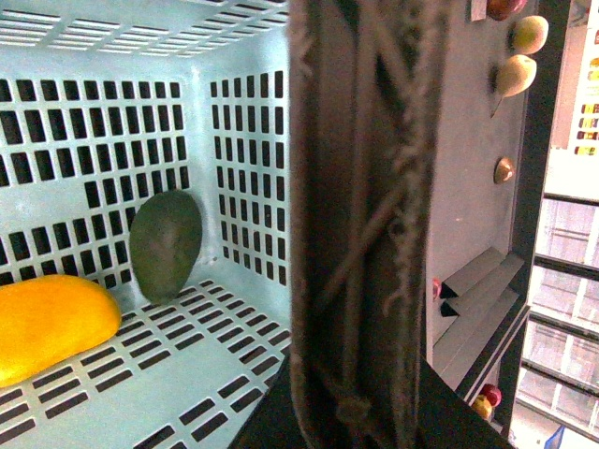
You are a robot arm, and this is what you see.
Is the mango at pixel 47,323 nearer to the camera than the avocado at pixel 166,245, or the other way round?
I'd say the mango.

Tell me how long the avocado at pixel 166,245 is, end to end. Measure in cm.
Estimated 9.6 centimeters.

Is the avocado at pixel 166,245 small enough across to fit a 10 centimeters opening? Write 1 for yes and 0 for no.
1

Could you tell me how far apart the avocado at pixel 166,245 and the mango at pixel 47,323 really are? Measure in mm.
It comes to 97 millimeters.

